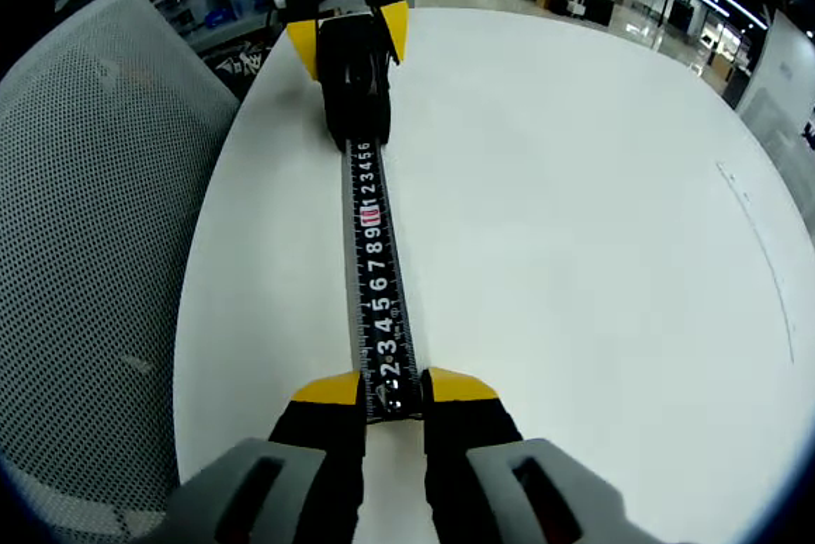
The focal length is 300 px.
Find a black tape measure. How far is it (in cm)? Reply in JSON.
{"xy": [389, 373], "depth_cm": 11.1}
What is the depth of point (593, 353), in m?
0.123
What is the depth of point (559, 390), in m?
0.116
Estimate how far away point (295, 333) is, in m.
0.138
